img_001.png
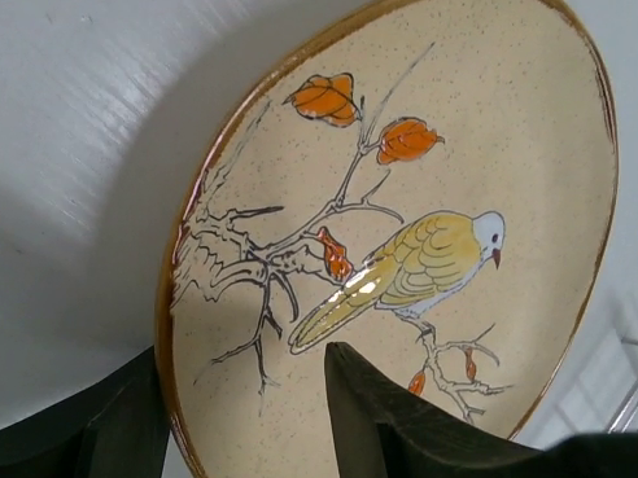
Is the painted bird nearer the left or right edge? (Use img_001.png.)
right
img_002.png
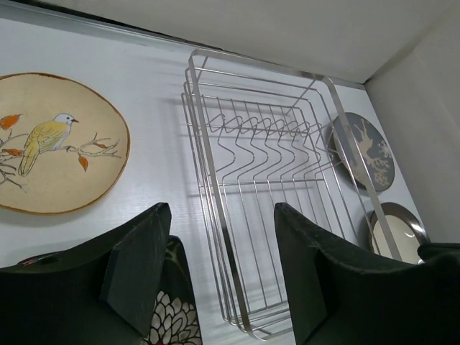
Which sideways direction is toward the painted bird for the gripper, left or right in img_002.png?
left
